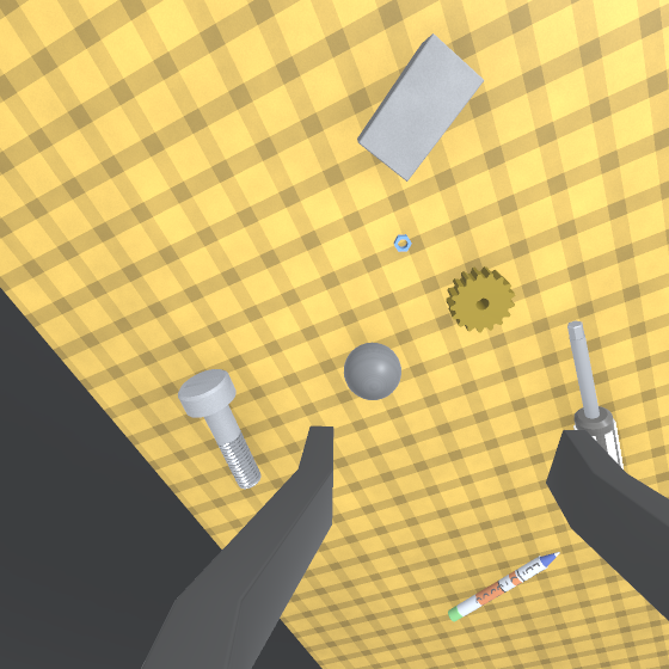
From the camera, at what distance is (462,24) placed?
0.231 m

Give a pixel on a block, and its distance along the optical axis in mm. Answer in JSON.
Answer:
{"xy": [419, 108], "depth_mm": 216}

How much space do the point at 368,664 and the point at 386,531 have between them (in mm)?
226

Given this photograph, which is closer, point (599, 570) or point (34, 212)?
point (34, 212)

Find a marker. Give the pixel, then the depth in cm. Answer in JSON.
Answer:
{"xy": [501, 587], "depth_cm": 42.6}

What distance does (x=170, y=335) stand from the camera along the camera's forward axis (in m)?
0.320

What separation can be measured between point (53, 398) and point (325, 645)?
1.184 metres

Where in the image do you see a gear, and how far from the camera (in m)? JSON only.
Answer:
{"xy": [485, 307], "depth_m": 0.289}

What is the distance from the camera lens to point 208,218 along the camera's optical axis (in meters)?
0.280

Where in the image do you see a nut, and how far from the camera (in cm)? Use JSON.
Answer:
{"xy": [401, 247], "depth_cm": 28.3}

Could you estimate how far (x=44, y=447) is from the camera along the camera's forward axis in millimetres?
1411

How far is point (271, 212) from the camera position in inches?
10.93

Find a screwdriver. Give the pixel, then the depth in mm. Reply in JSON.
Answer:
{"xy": [590, 411], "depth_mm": 319}

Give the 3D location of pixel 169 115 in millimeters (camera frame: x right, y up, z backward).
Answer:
(-95, 126, -254)

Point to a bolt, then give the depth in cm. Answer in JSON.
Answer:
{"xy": [212, 404], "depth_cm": 30.3}

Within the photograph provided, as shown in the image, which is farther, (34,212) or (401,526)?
(401,526)

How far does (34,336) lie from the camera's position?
1.226 m

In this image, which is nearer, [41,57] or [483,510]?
[41,57]

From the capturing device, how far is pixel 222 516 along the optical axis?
405mm

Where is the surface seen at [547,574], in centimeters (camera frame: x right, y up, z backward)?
(20.7, -23.3, -42.9)

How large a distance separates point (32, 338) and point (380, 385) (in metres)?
1.283

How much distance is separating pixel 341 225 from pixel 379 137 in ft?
0.222

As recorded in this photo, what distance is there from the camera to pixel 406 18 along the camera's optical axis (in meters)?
0.230
